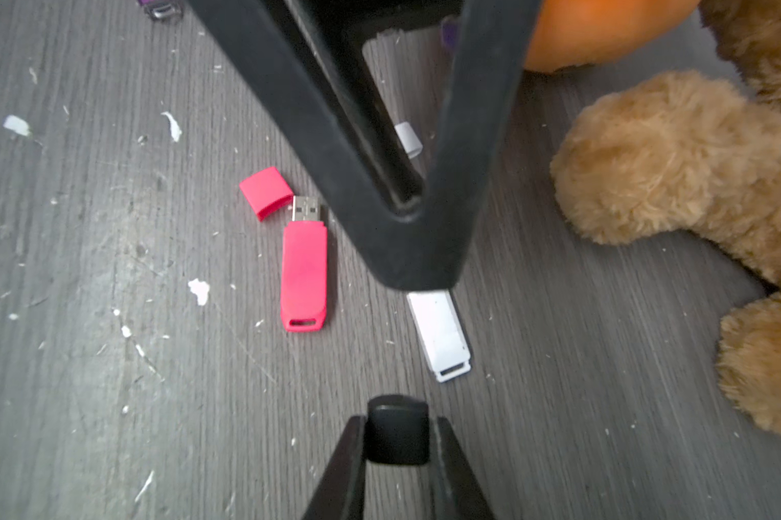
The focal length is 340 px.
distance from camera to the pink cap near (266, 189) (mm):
153
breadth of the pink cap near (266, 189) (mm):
18
